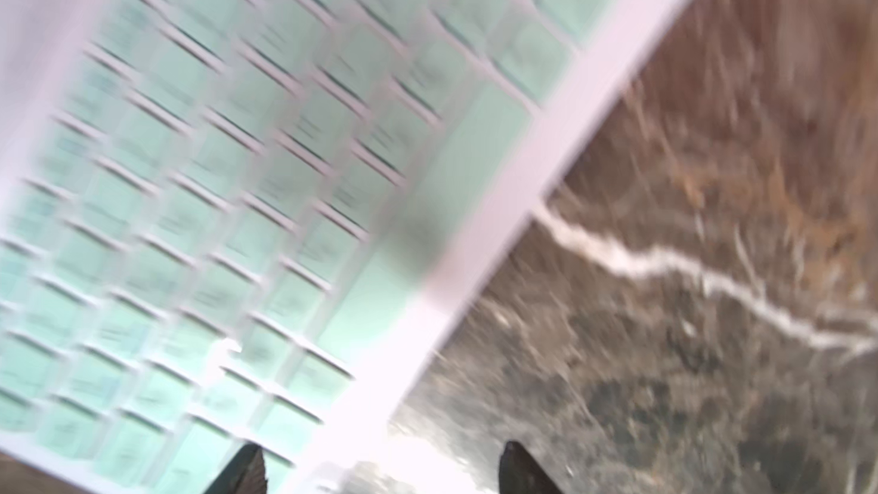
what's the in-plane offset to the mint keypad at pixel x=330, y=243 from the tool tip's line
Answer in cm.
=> 1.4 centimetres left, then 3.5 centimetres up
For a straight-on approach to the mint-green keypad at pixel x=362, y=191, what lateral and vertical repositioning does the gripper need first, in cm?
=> 0.5 centimetres left, then 4.8 centimetres up
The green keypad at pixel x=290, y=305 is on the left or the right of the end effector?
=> left
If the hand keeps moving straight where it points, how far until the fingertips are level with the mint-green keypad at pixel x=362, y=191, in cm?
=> about 4.3 centimetres
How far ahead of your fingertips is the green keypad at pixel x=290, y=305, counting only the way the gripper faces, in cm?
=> about 3.5 centimetres
